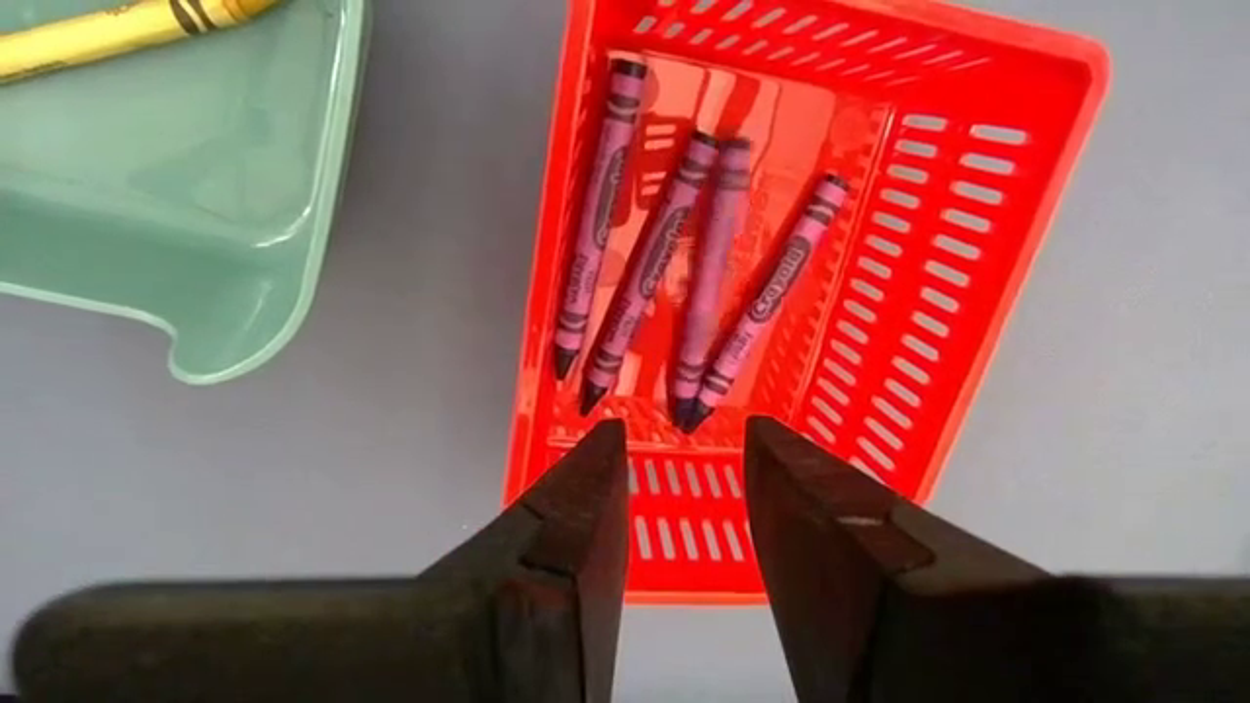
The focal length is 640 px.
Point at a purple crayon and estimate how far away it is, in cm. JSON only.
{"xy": [627, 69], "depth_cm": 15.6}
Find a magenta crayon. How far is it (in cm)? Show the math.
Pixel: (827, 202)
Edges: (689, 432), (839, 179)
Span in pixels = √((839 − 689)² + (432 − 179)²) = 294 px
Real span ≈ 9.1 cm
Depth = focal length × real span ÷ span in pixels = 640 × 9.1 ÷ 294 = 19.8 cm
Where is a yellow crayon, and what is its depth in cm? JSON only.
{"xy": [88, 38], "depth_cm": 13.9}
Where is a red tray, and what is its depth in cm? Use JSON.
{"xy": [930, 98], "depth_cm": 16.6}
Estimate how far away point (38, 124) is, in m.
0.149
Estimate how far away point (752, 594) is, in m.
0.178
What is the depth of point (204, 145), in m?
0.157
